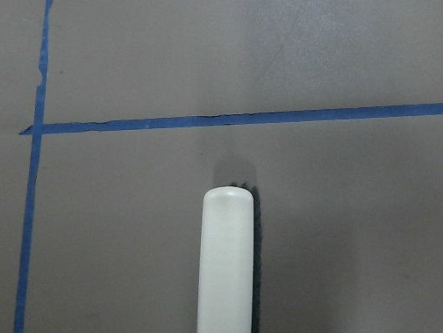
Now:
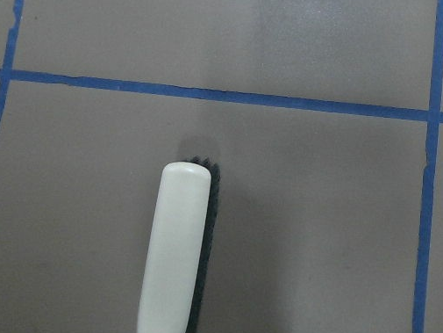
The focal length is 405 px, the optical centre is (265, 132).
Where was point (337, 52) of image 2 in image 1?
[358, 58]
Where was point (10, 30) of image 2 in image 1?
[37, 87]
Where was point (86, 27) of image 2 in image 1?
[110, 73]
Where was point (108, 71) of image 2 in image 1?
[135, 112]
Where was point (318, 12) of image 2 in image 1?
[334, 23]
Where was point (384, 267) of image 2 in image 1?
out of view
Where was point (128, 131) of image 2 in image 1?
[162, 167]
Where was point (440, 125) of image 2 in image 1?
out of view
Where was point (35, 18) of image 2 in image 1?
[60, 71]
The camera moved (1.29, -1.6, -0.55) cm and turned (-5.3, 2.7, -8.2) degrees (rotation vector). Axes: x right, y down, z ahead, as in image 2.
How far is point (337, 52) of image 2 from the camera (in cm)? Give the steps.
In image 1: (358, 58)
Lens distortion: small
Corrected for the turn = (358, 58) rotated by (5.3, -2.7, 8.2) degrees = (352, 33)
Shift in y = 33 - 52 = -19 px
Pixels from centre = 33 - 132 = -99 px
Depth = (focal length * move down - pixels from centre * move ahead) / shift = (405 * (-1.6) - (-99) * (-0.55)) / (-19) = (-648 - 54.45) / (-19) = -702.45 / (-19) = 37.0 cm
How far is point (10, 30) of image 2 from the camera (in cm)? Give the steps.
In image 1: (37, 87)
Lens distortion: small
Corrected for the turn = (37, 87) rotated by (5.3, -2.7, 8.2) degrees = (19, 12)
Shift in y = 12 - 30 = -18 px
Pixels from centre = 12 - 132 = -120 px
Depth = (focal length * move down - pixels from centre * move ahead) / shift = (405 * (-1.6) - (-120) * (-0.55)) / (-18) = (-648 - 66) / (-18) = -714 / (-18) = 39.7 cm
